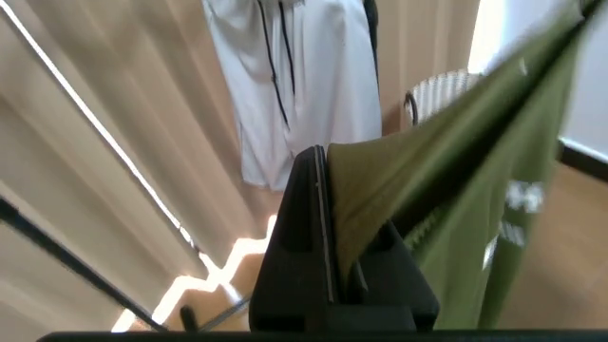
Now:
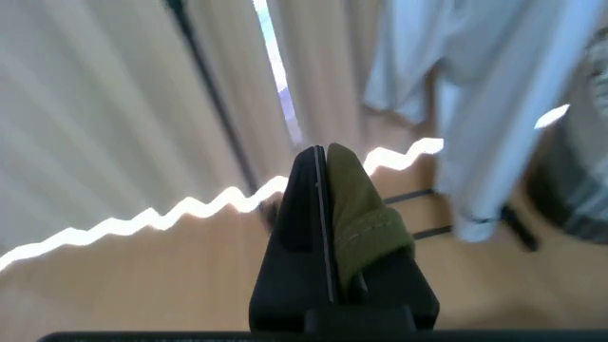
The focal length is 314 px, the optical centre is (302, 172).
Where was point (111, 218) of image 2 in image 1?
out of view
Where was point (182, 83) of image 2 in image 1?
[32, 224]
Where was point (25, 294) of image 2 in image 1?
out of view
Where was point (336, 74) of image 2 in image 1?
[209, 167]
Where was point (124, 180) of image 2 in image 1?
out of view
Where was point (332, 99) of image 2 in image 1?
[211, 189]
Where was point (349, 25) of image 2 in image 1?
[206, 123]
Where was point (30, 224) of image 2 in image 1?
out of view
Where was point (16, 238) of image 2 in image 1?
out of view
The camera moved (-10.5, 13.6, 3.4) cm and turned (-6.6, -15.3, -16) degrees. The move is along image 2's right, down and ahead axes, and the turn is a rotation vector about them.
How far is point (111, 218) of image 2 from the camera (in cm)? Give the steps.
Same point in image 1: out of view, so can't triangulate
Depth ≈ 121.8 cm
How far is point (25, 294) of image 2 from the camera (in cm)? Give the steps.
Same point in image 1: out of view, so can't triangulate
Depth ≈ 115.3 cm
